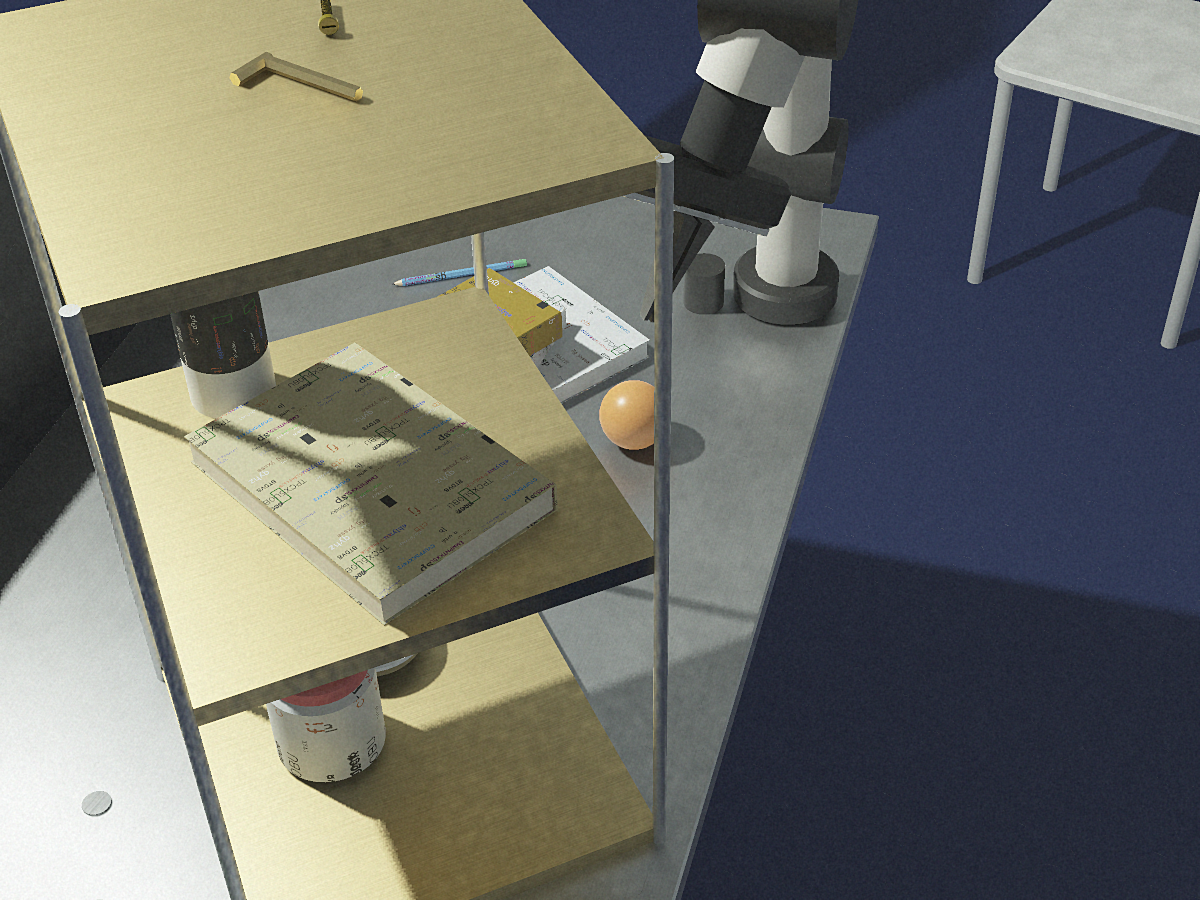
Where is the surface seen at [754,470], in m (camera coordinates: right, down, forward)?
(0.144, 0.019, 1.548)

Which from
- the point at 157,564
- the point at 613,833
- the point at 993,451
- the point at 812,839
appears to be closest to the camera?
the point at 157,564

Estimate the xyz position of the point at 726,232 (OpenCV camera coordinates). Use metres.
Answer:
(0.140, -0.241, 1.841)

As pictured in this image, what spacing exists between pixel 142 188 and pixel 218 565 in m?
0.288

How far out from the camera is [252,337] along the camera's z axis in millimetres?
1118

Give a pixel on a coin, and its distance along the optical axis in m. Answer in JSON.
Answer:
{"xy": [96, 803], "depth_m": 1.276}

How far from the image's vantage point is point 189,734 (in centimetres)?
96.0

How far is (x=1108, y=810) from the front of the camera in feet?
7.445

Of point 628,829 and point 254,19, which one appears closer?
point 254,19

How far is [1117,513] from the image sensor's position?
2.703m

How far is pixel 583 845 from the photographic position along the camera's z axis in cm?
122.2

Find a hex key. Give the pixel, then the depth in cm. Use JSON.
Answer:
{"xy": [295, 74], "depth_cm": 91.5}

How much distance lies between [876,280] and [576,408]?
66.73 inches

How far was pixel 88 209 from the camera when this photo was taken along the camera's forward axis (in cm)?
82.7

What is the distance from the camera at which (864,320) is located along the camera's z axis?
310.2 centimetres

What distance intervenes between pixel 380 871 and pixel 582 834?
5.90 inches

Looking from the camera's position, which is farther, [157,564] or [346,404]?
[346,404]

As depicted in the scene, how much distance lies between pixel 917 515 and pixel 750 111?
170.7 centimetres

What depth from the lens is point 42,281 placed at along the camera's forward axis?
1.102 metres
